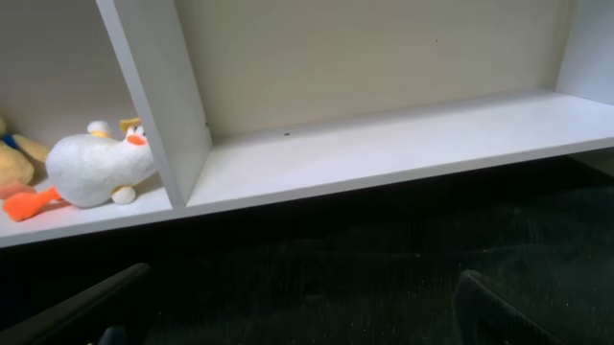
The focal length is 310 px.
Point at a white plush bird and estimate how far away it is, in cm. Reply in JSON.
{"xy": [96, 168], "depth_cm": 29.6}
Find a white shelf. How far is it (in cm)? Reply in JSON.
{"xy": [384, 153], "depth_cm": 34.7}
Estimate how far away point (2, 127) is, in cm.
37.3
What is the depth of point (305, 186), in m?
0.307
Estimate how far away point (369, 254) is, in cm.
32.4
